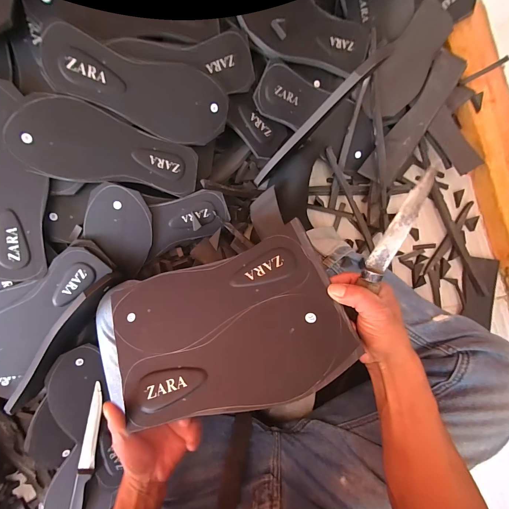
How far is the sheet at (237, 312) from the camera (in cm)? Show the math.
Endpoints: (123, 400), (346, 315)
True size ≈ 27.1 cm
Apparent size = √((346 − 123)² + (400 − 315)²) = 239 px
Focal length ≈ 260 px
Distance from the camera = focal length × true size ÷ apparent size = 260 × 27.1 ÷ 239 = 29.5 cm
